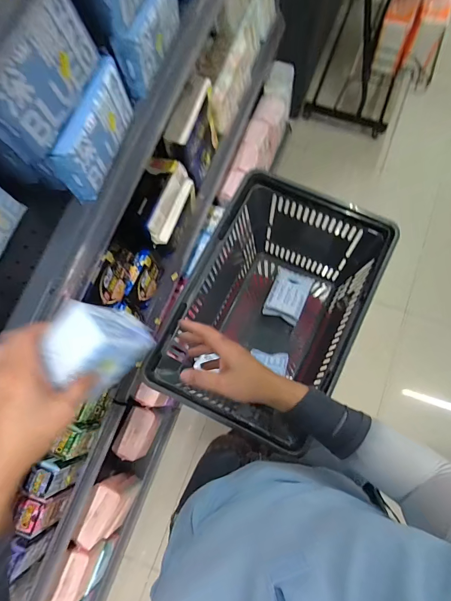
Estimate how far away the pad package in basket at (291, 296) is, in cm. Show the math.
Edges: (298, 272), (279, 318)
Physical size ≈ 12.0 cm
Size in the image = sqrt((298 - 279)^2 + (318 - 272)^2) = 50 px
Focal length ≈ 320 px
Depth = focal length * physical size / size in the image = 320 * 12.0 / 50 = 76.8 cm
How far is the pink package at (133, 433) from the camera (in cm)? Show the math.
Edges: (149, 409), (122, 460)
Physical size ≈ 18.1 cm
Size in the image = sqrt((149 - 122)^2 + (460 - 409)^2) = 58 px
Depth = focal length * physical size / size in the image = 320 * 18.1 / 58 = 99.9 cm
